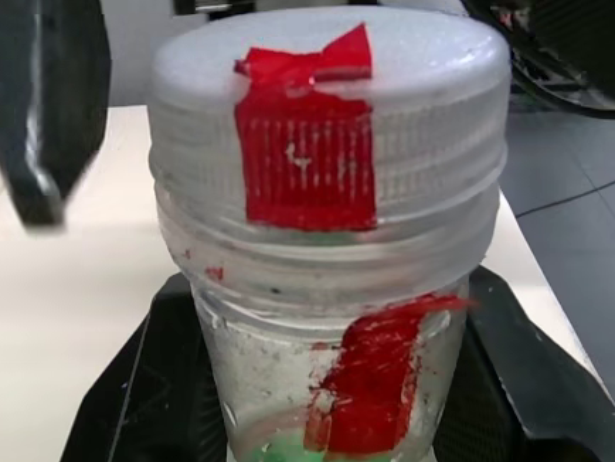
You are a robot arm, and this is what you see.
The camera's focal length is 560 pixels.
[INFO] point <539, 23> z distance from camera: 0.084 m
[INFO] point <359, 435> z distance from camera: 0.063 m
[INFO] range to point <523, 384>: 0.060 m
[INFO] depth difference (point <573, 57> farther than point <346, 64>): 0.025 m
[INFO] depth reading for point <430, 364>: 0.062 m
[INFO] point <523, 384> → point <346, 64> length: 0.038 m
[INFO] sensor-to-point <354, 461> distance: 0.065 m
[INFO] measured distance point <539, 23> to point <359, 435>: 0.064 m
